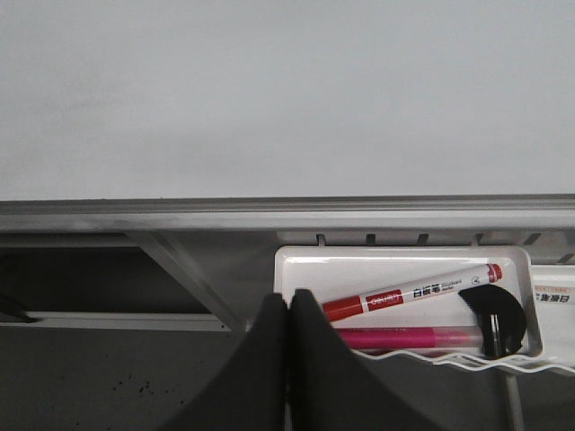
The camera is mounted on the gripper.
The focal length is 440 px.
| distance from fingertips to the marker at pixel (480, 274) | 27.7cm |
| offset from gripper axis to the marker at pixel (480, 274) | Right 15.2cm and down 10.2cm |
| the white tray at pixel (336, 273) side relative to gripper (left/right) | Right |
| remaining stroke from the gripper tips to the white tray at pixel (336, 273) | 22.8cm |
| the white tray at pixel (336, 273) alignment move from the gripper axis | Right 4.1cm and down 11.3cm |
